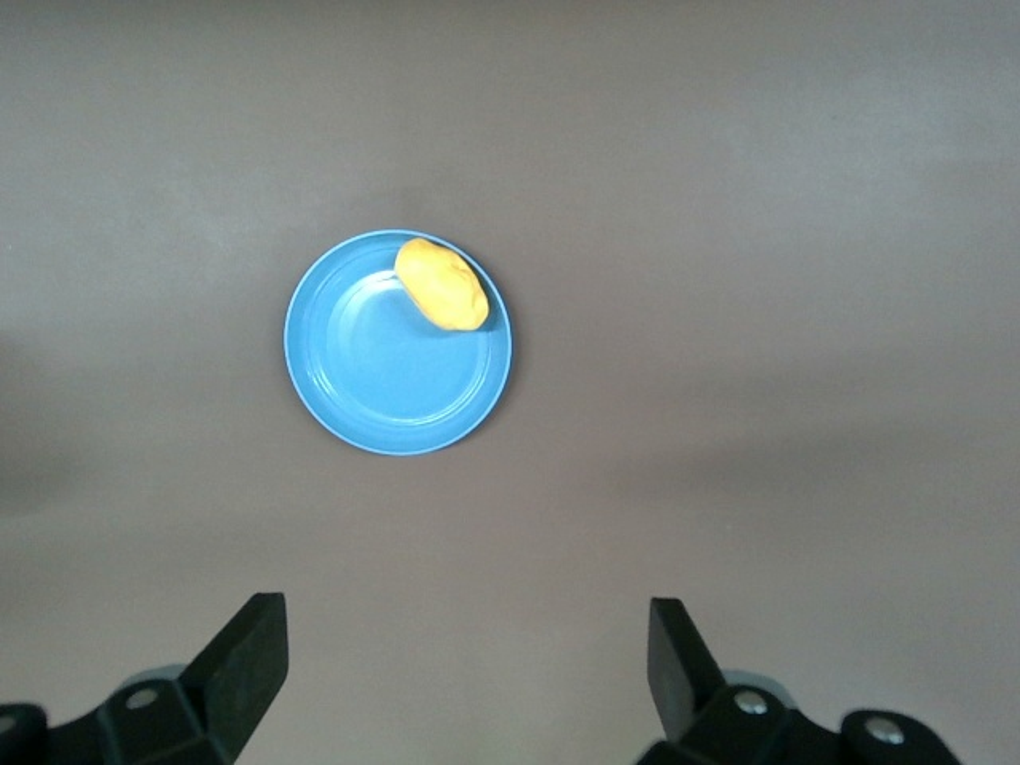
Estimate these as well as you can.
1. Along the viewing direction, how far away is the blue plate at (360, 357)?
around 554 mm
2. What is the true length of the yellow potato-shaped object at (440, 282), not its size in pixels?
around 89 mm
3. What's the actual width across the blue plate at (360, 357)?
around 199 mm
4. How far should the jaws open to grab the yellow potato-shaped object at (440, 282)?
around 55 mm
